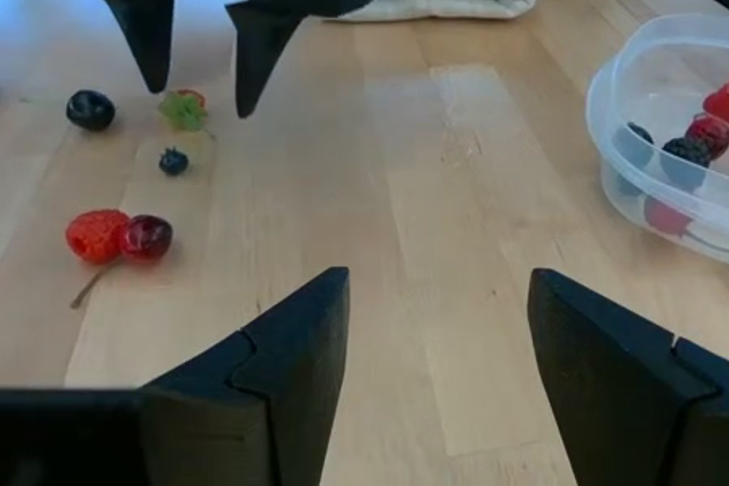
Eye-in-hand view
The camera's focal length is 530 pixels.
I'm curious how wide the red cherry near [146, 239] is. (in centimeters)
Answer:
2.1 centimeters, roughly.
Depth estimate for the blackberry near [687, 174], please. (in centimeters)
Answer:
That's 21.5 centimeters.
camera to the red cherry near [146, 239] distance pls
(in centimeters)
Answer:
The camera is 23.3 centimeters from the red cherry near [146, 239].
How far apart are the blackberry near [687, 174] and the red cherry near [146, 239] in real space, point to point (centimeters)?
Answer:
About 23.3 centimeters, straight-line.
